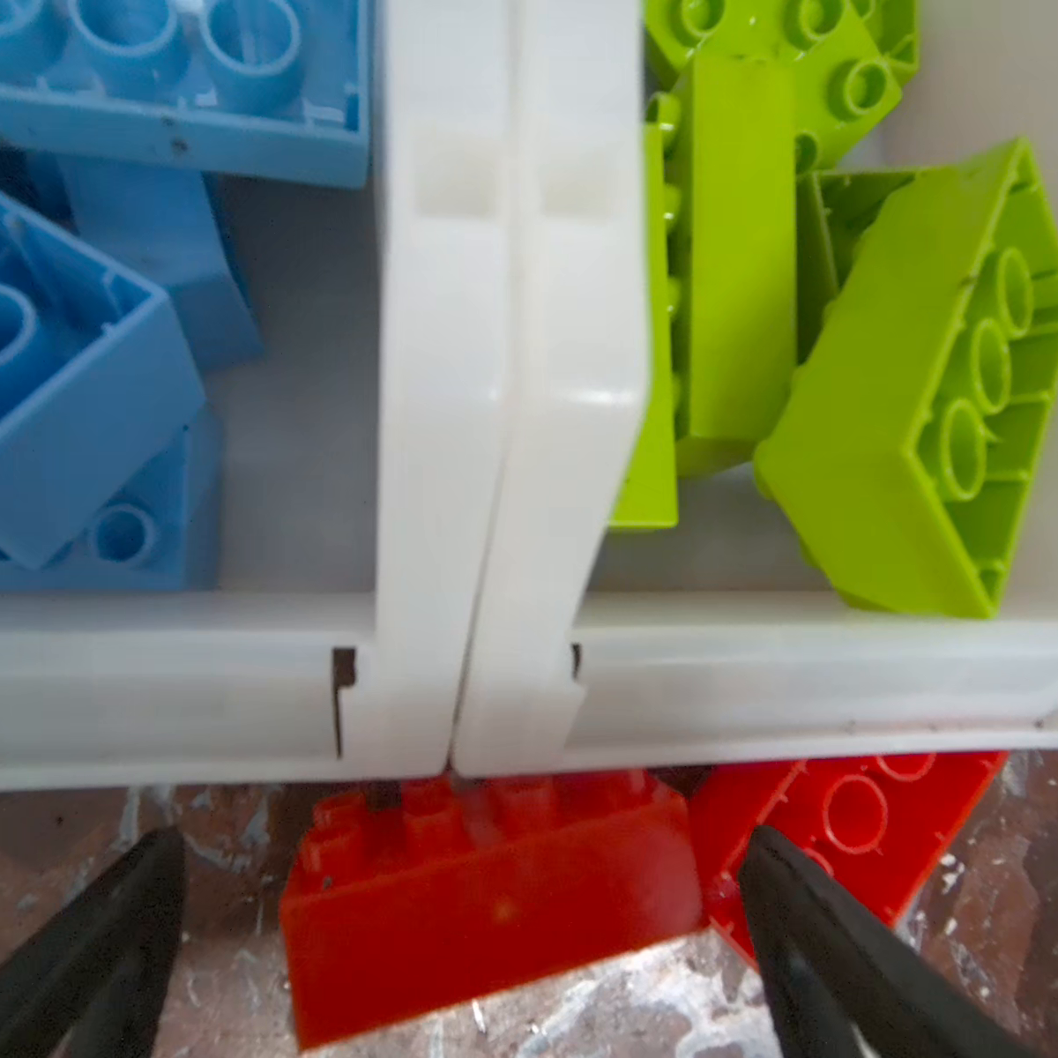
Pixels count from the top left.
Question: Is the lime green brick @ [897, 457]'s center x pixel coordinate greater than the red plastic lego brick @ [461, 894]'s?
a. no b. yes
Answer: b. yes

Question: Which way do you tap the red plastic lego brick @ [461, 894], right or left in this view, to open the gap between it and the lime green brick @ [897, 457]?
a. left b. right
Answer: a. left

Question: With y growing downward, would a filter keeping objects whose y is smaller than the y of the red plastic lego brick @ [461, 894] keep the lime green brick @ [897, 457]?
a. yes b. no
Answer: a. yes

